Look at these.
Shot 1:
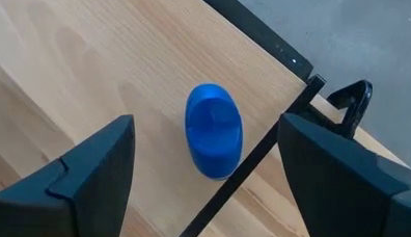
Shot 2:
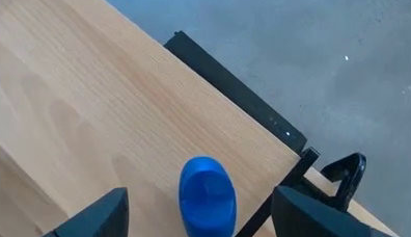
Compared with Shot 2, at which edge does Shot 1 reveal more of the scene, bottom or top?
bottom
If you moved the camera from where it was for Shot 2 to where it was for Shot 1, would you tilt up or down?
down
